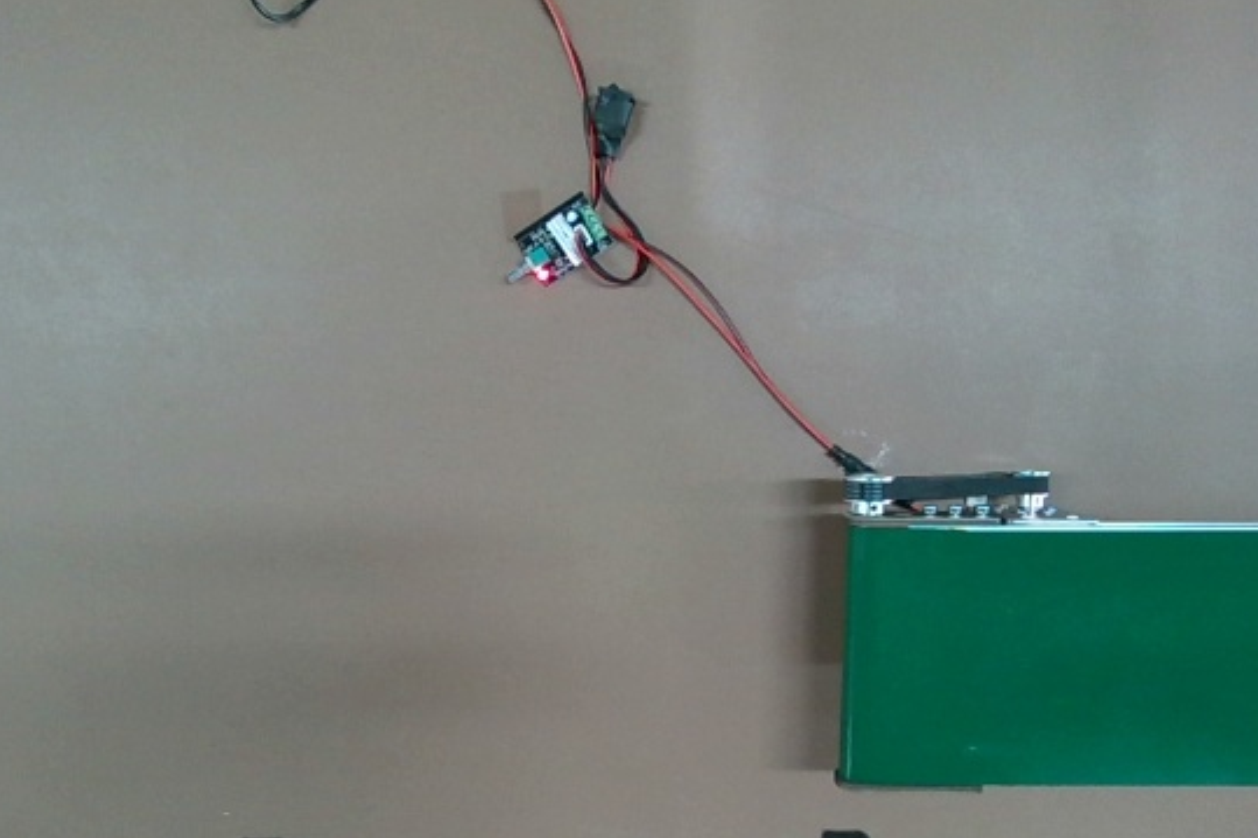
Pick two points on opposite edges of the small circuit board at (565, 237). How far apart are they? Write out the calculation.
Physical size ≈ 6.2 cm
Edge pixels: (512, 273), (599, 215)
Size in the image = √((599 − 512)² + (273 − 215)²) = 105 px
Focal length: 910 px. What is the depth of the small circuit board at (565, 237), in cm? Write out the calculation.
Depth = focal length × physical size / size in the image = 910 × 6.2 / 105 = 53.7 cm
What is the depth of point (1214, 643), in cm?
49.2
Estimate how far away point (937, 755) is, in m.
0.51
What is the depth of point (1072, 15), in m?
0.51
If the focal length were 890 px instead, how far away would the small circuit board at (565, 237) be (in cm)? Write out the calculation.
Depth = focal length × physical size / size in the image = 890 × 6.2 / 105 = 52.6 cm
